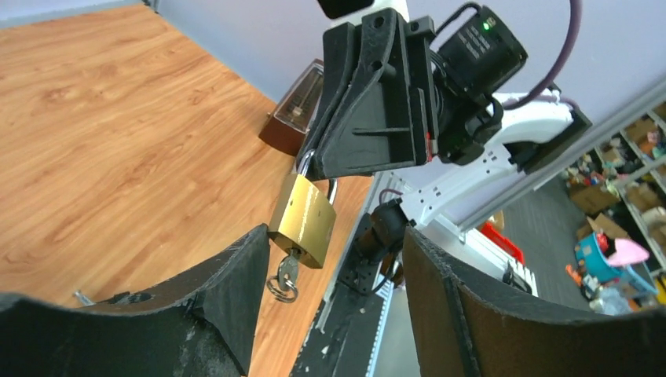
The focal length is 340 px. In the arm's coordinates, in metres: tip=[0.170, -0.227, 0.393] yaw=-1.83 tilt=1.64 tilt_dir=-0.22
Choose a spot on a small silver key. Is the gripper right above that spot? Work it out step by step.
Small silver key: at (287, 271)
Spot straight below the gripper: (324, 243)
Error right in the image ≈ -0.011 m
Error up in the image ≈ -0.012 m
Image right, in the arm's axes = (cos(yaw), sin(yaw)) = (cos(-1.83), sin(-1.83)) = (-0.256, -0.967)
Image up, in the arm's axes = (-sin(yaw), cos(yaw)) = (0.967, -0.256)
Move = error right * image right + error up * image up = -0.011 * (-0.256, -0.967) + (-0.012) * (0.967, -0.256) = (-0.009, 0.014) m
New position = tip + move = (0.170, -0.227) + (-0.009, 0.014) = (0.161, -0.213) m
Distance to move = sqrt((-0.009)^2 + 0.014^2) = 0.017 m
Lined up (within 0.02 m)? 0.017 < 0.02, so yes
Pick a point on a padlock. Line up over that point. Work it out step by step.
Padlock: at (301, 219)
Spot straight below the gripper: (324, 243)
Error right in the image ≈ -0.014 m
Error up in the image ≈ 0.003 m
Image right, in the arm's axes = (cos(yaw), sin(yaw)) = (cos(-1.83), sin(-1.83)) = (-0.256, -0.967)
Image up, in the arm's axes = (-sin(yaw), cos(yaw)) = (0.967, -0.256)
Move = error right * image right + error up * image up = -0.014 * (-0.256, -0.967) + 0.003 * (0.967, -0.256) = (0.006, 0.013) m
New position = tip + move = (0.170, -0.227) + (0.006, 0.013) = (0.176, -0.214) m
Distance to move = sqrt(0.006^2 + 0.013^2) = 0.014 m
Already lined up (within 0.02 m)? 0.014 < 0.02, so yes
